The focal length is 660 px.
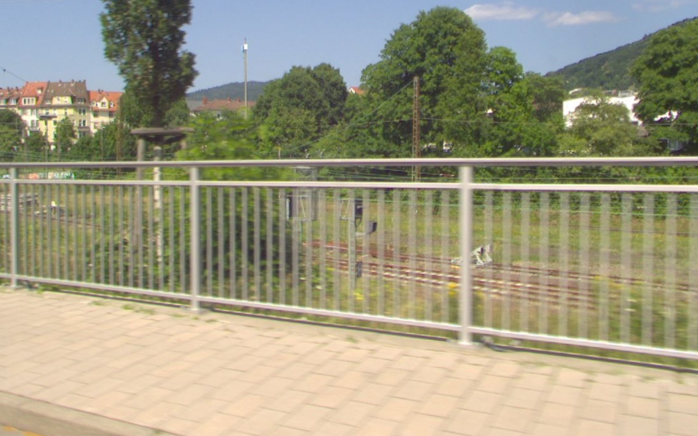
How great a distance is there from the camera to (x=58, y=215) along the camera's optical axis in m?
6.53

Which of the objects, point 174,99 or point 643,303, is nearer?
point 174,99

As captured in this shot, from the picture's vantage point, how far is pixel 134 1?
711cm

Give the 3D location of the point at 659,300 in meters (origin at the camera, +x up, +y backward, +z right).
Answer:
(-4.24, -37.85, 16.88)

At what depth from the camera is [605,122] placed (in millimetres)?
74356

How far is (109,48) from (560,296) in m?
34.0

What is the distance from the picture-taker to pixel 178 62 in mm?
7614

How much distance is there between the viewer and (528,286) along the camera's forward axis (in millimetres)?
41196

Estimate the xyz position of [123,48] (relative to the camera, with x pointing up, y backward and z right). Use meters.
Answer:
(1.96, -7.67, -2.73)

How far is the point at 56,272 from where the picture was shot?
7.47 metres

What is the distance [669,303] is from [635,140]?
46229 millimetres

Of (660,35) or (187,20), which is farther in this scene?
(660,35)

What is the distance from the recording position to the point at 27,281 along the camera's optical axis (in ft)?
22.6

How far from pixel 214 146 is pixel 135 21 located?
1.74m

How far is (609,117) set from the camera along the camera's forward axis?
75119mm

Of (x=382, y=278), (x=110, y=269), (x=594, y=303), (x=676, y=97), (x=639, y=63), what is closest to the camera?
(x=110, y=269)

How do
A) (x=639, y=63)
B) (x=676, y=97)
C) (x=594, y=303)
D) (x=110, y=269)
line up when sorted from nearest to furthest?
(x=110, y=269)
(x=594, y=303)
(x=676, y=97)
(x=639, y=63)

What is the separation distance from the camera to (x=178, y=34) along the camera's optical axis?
25.1 ft

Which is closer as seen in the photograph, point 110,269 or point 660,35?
point 110,269

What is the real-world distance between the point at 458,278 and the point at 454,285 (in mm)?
1332

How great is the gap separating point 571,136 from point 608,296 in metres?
43.2

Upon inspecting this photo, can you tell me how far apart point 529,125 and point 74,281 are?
75.6 meters

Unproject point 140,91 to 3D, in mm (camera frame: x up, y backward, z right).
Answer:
(1424, -7514, -2457)
